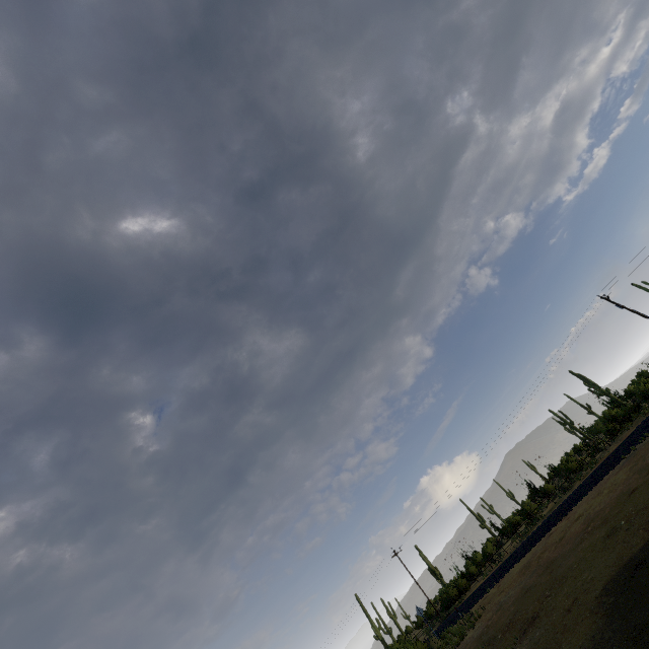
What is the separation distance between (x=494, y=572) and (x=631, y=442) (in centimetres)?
1825

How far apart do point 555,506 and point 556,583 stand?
2198 centimetres

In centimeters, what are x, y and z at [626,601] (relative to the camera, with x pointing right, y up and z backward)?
(736, -677, -792)

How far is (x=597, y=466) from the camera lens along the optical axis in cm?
2678

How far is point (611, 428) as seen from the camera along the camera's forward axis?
29203 mm

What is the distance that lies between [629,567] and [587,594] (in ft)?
6.16

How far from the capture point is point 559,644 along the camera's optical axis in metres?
9.16

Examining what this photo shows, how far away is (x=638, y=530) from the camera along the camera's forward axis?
10.4 m

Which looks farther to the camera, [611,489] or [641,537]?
[611,489]

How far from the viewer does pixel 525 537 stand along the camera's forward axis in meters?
31.5

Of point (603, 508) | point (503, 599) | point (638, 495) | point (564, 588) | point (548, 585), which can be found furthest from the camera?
point (503, 599)

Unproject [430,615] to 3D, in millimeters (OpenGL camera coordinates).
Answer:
(15706, -43059, -48094)

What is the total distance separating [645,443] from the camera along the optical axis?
18.2m

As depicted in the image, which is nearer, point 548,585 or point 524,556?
point 548,585

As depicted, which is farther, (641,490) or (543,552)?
(543,552)

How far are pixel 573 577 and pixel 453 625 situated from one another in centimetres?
1981

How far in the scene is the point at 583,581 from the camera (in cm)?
1114

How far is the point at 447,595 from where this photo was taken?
36188 millimetres

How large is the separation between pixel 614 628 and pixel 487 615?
52.0 ft

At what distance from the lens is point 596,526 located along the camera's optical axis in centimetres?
1444

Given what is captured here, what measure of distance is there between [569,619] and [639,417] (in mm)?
26152

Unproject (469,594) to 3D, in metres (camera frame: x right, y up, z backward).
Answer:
(15.71, -29.38, -35.28)

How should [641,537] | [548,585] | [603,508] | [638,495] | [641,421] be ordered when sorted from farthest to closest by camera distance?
[641,421]
[603,508]
[548,585]
[638,495]
[641,537]
